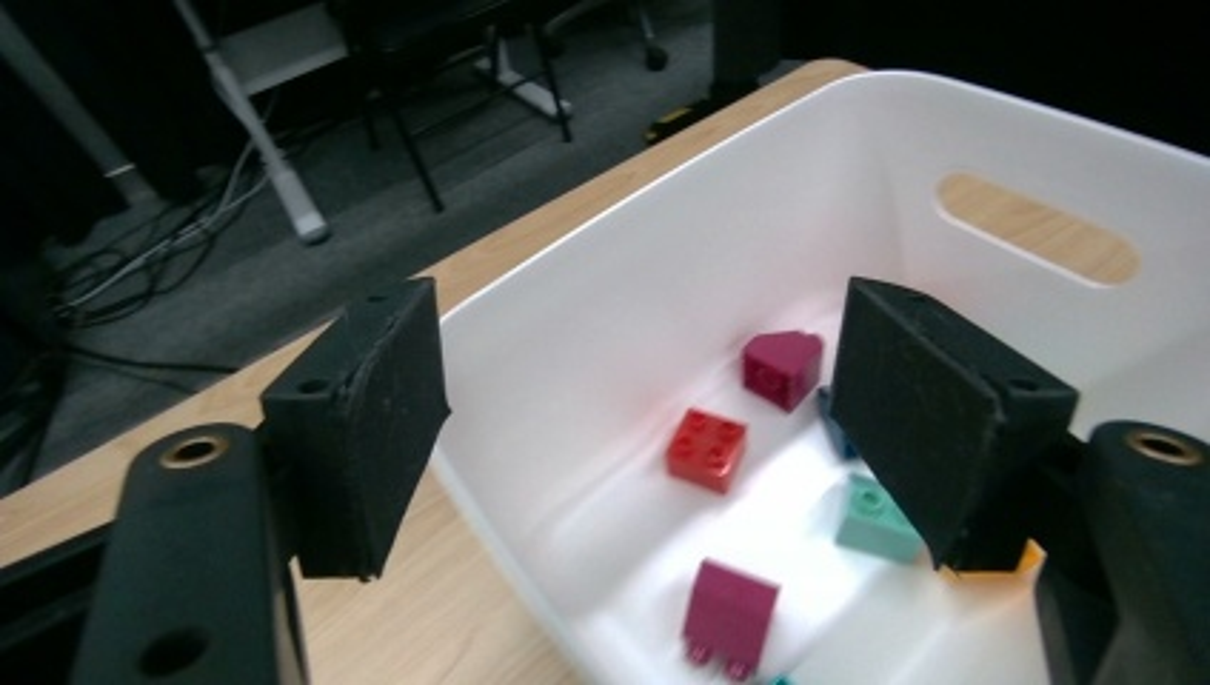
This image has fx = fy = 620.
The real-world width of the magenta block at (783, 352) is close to 1.5 inches.
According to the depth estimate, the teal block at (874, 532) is 10.3 inches from the camera.
